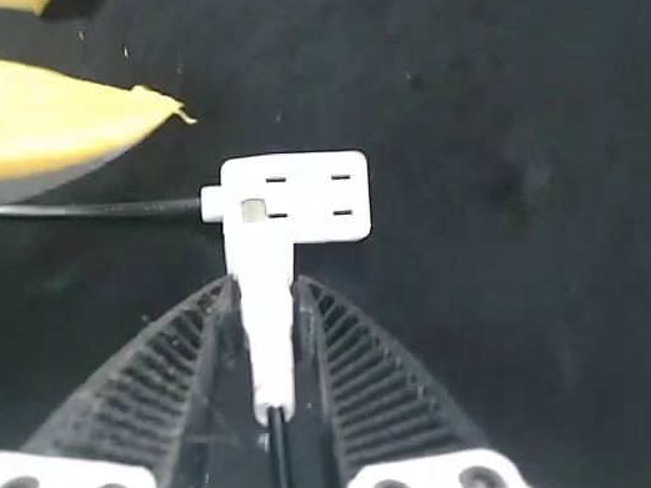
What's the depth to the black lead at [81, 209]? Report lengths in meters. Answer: 0.193 metres
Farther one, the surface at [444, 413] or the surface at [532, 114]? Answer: the surface at [532, 114]
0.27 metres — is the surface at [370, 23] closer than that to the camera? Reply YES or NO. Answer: YES
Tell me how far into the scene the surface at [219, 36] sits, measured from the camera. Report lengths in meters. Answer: 0.201 metres
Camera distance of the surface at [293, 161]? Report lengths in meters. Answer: 0.185 metres
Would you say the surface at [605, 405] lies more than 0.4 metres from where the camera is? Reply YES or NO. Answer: NO
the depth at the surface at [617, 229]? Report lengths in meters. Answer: 0.220 metres
